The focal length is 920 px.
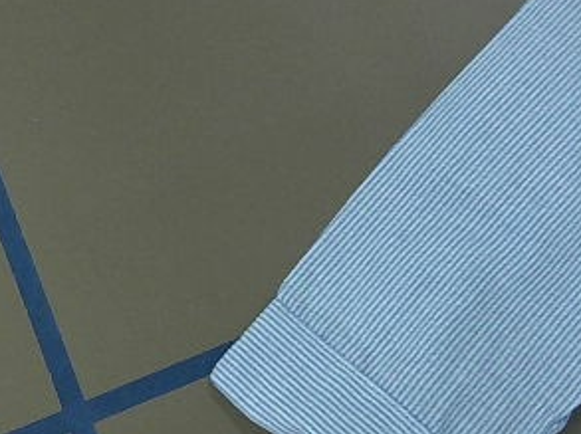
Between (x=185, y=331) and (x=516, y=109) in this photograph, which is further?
(x=516, y=109)

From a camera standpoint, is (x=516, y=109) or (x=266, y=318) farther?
(x=516, y=109)

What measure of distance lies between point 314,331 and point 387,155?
0.083m

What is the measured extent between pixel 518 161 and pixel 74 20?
206 millimetres

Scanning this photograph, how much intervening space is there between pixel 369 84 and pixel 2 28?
6.58 inches

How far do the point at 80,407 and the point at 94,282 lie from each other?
53mm

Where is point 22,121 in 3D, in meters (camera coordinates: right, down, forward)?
(-0.119, -0.042, 0.403)

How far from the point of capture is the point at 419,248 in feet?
1.289

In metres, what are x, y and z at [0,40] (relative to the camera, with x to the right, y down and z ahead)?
(-0.131, -0.080, 0.412)

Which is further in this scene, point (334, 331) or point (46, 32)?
point (46, 32)

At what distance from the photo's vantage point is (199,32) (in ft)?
1.365

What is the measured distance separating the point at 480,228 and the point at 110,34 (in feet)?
0.605

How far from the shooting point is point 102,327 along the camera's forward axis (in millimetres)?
384

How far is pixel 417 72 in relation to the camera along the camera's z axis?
1.368 ft

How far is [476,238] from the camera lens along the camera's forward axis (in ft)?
1.294

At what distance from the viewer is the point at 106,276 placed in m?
0.389

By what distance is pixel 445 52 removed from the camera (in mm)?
420

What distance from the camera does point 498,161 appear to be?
1.326 ft

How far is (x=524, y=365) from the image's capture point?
15.10 inches

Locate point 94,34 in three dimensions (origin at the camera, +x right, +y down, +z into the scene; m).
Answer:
(-0.089, -0.082, 0.414)

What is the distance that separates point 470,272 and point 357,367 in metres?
0.062
